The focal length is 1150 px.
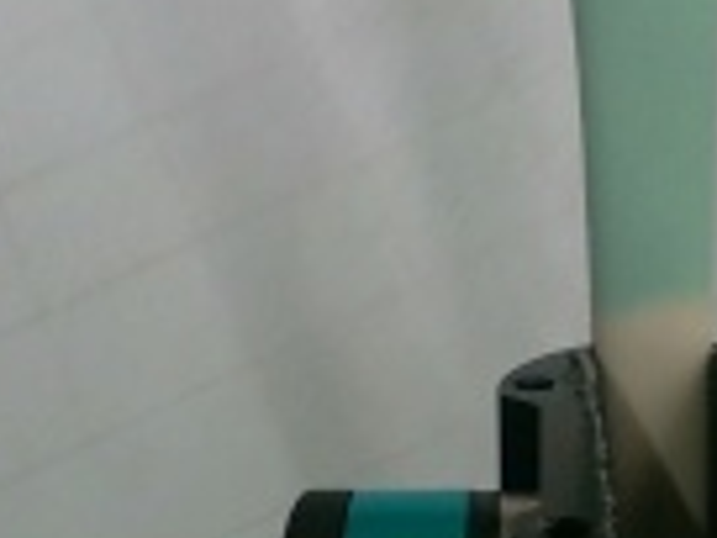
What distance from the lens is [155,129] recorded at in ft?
0.557

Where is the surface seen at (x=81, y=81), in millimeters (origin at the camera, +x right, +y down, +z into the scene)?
(-38, -26, 174)

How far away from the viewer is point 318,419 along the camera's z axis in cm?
15.2

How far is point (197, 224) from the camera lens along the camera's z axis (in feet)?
0.540

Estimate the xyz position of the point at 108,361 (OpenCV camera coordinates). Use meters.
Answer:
(-0.033, 0.013, 0.161)

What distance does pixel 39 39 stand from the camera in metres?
0.177

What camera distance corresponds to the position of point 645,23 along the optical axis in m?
0.089

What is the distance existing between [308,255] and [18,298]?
0.040 m

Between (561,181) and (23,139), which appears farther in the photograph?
(23,139)

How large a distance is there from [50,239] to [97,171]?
1.2cm

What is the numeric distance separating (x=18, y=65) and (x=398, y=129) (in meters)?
0.056

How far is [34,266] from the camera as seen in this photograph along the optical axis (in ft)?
0.549

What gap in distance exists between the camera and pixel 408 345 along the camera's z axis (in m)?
0.153

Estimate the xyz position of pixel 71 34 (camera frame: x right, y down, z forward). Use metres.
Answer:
(-0.040, -0.033, 0.177)

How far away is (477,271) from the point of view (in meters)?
0.153

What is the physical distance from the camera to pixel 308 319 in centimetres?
15.7

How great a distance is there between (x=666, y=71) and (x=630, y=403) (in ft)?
0.089

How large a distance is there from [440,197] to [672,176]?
68mm
